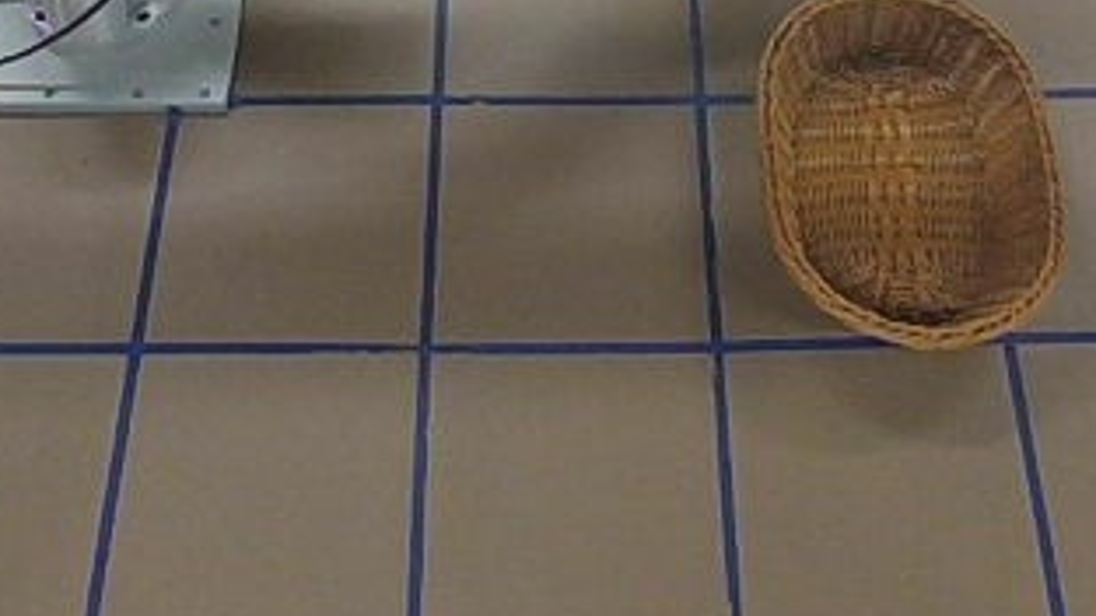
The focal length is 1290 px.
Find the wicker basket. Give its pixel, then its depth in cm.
(912, 145), 113.3 cm
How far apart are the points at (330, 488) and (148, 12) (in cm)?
47.2
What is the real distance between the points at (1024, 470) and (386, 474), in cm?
49.7
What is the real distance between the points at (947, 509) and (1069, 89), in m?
0.418
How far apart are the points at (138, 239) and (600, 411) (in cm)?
42.5
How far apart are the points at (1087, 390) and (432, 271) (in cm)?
54.2
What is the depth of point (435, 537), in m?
0.986
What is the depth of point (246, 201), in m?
1.133
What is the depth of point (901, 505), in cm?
99.7
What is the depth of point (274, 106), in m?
1.183
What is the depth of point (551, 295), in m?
1.085
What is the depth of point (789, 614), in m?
0.955
